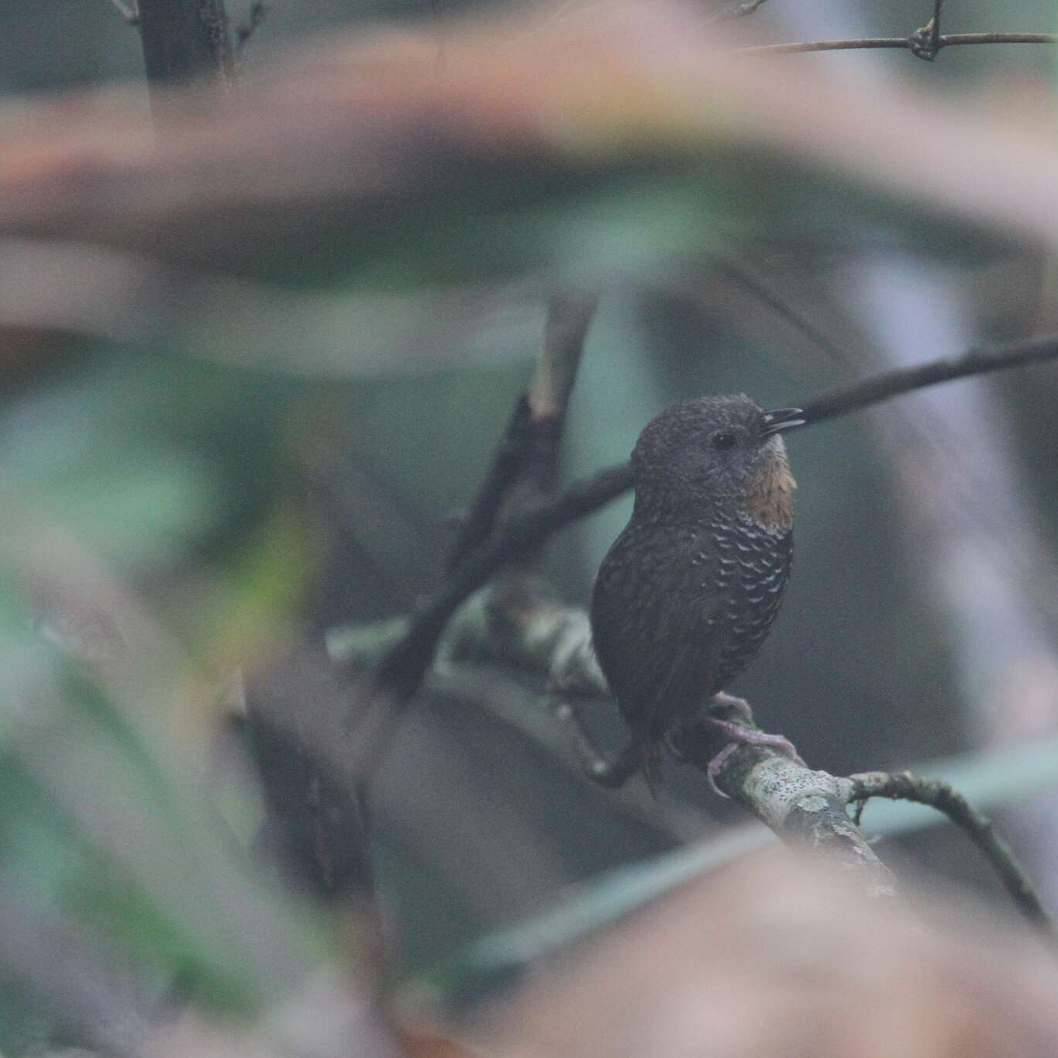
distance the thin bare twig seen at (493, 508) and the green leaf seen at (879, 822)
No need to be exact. 5 in
